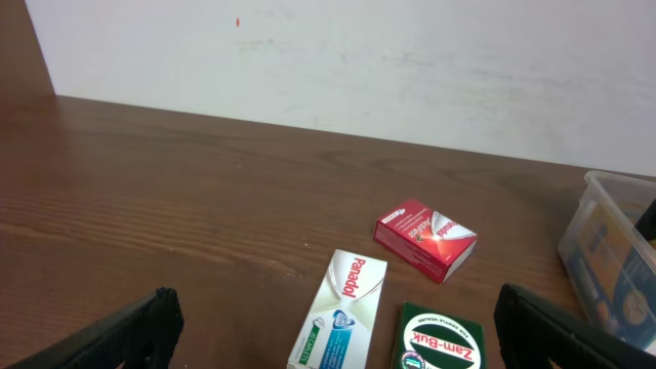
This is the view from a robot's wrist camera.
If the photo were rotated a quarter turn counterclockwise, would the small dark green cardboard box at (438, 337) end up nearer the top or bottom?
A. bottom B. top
B
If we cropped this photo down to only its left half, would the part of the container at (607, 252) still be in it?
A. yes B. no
B
